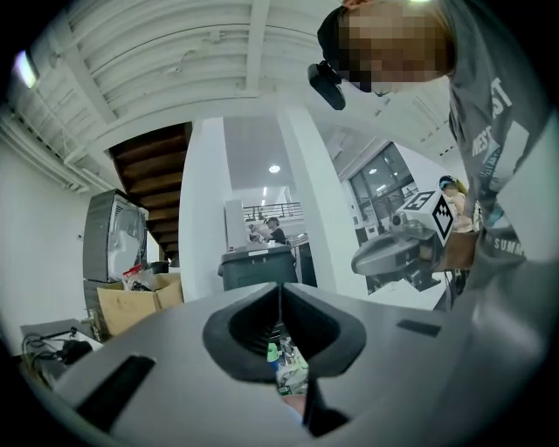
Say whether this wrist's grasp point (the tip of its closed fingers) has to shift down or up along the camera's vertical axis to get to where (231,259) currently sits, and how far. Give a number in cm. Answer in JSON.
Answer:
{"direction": "down", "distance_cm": 20.0}

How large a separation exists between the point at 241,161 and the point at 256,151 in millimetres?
495

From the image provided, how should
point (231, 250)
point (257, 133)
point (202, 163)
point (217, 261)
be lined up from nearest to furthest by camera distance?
point (231, 250), point (202, 163), point (217, 261), point (257, 133)

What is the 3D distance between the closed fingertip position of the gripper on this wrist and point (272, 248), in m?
0.775

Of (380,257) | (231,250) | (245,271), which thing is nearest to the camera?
(380,257)

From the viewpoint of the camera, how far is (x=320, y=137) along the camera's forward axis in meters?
0.895

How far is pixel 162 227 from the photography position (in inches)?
75.38

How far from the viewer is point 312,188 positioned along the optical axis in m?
0.748

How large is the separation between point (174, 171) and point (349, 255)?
2221mm

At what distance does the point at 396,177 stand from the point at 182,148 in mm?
6036

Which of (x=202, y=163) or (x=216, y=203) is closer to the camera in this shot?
(x=202, y=163)

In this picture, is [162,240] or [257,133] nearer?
[162,240]

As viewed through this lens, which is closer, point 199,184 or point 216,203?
point 199,184

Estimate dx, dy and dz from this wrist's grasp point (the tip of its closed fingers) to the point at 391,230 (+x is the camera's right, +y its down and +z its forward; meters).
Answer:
(0.201, -0.036, 0.091)

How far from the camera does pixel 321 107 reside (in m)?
1.149

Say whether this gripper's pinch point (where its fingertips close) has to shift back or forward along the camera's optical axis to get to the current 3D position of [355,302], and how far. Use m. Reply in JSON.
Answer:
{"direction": "back", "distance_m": 0.049}

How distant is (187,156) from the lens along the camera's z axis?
0.911 meters

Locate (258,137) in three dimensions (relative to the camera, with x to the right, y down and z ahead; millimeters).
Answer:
(-503, -2022, 2868)

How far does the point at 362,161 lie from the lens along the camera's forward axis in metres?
4.409

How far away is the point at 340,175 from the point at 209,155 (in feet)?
16.798

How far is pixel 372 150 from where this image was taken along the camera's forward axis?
158.57 inches

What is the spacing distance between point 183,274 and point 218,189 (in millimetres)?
1403

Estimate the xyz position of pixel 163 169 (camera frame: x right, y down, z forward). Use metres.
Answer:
(-1.579, -0.704, 1.408)

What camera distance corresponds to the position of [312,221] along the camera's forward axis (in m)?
0.809

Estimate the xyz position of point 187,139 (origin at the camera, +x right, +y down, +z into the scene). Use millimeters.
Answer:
(-1092, -978, 1244)

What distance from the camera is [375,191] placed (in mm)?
4531

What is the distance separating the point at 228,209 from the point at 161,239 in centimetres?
155.7
